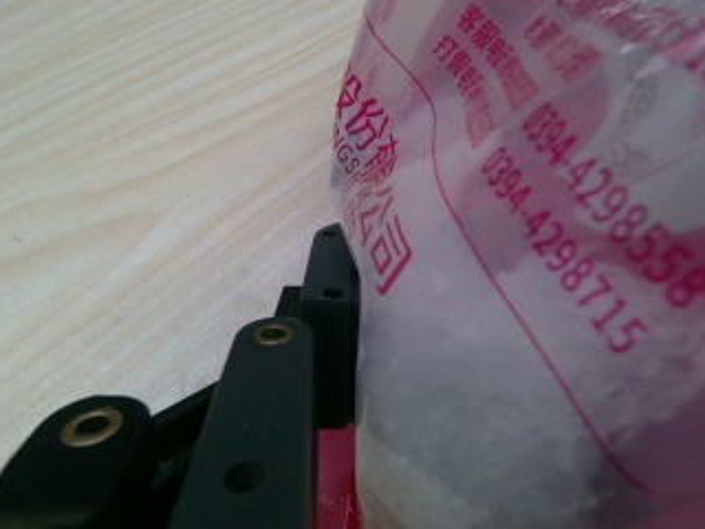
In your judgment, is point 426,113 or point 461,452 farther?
point 426,113

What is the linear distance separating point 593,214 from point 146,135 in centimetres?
14.6

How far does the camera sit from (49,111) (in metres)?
0.165

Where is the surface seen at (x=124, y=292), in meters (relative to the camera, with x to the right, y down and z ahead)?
(-0.061, 0.007, 0.130)

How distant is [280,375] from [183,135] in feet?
0.394

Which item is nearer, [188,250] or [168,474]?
[168,474]

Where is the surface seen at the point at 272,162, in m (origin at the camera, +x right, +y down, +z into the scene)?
(-0.026, -0.033, 0.157)

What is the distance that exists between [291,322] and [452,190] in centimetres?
3.5

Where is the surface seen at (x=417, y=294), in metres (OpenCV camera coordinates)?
(0.011, 0.005, 0.079)

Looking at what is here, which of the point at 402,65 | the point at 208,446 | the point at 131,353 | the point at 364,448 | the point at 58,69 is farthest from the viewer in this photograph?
the point at 58,69

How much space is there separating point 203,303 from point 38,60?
123 mm

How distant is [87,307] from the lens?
127 millimetres

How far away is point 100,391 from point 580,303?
108 mm

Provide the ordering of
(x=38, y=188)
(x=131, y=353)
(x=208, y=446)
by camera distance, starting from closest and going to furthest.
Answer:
(x=208, y=446) → (x=131, y=353) → (x=38, y=188)

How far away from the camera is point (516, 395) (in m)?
0.064

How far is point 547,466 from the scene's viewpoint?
0.196ft

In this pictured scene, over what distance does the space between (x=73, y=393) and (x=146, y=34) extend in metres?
0.142

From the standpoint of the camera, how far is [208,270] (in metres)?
0.134

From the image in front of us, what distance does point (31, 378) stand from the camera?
0.384ft

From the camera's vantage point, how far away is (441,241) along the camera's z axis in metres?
0.079

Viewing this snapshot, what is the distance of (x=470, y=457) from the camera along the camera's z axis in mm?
66

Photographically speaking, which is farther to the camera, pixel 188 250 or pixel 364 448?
pixel 188 250

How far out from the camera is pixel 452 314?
74mm
